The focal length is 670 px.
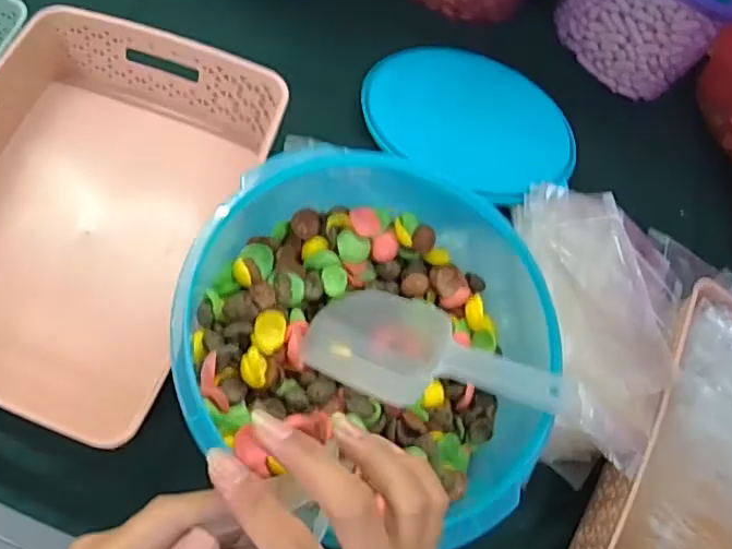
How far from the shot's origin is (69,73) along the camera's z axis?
1.781 feet

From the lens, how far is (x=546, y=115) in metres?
0.618

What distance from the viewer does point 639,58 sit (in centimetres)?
67.3

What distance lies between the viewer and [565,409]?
45.6 centimetres

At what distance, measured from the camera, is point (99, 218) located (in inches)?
19.77

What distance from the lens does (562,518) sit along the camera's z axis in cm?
51.9

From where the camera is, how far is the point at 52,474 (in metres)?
0.435

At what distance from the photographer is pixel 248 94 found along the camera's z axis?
535 mm
